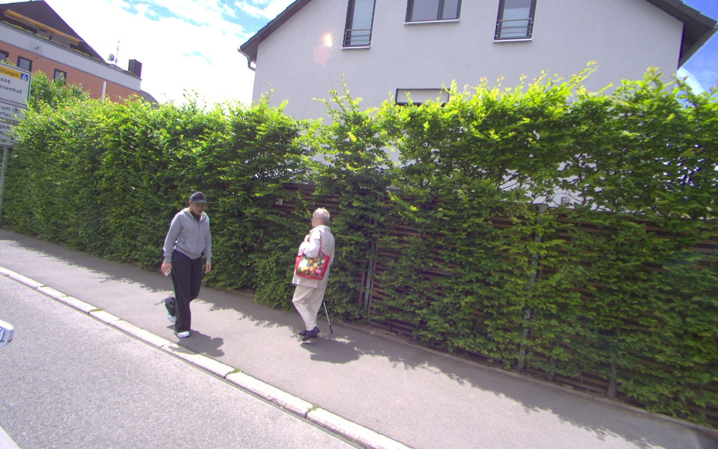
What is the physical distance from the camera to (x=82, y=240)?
28.8 feet

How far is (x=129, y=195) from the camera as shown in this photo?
7507 millimetres

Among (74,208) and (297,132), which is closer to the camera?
(297,132)

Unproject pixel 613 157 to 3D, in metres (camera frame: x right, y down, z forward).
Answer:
(2.50, -0.73, 3.64)

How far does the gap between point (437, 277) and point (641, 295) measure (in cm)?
213

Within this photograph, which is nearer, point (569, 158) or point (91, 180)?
point (569, 158)

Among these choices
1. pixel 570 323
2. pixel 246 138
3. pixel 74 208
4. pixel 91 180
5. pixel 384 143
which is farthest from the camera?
pixel 74 208

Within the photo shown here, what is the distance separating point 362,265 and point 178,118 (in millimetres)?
4866

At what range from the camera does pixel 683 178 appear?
333cm

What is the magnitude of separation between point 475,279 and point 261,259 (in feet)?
11.1

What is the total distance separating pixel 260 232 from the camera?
6.00m

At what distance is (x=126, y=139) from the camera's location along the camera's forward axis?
7.53 m

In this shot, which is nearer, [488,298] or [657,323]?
[657,323]

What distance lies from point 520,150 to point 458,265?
1485mm

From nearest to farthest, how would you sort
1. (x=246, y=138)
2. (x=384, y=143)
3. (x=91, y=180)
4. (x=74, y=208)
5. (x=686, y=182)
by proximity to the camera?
(x=686, y=182), (x=384, y=143), (x=246, y=138), (x=91, y=180), (x=74, y=208)

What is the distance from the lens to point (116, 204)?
783 cm

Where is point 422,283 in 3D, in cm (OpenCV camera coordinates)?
(79, 60, 472)

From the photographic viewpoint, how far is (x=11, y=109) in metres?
10.8

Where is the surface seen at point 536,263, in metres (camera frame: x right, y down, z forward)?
(2.04, 0.32, 4.27)

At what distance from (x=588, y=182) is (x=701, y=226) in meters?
1.10

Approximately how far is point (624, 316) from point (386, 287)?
2644 millimetres

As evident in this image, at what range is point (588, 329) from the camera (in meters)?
3.82

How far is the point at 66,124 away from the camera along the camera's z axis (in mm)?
9024
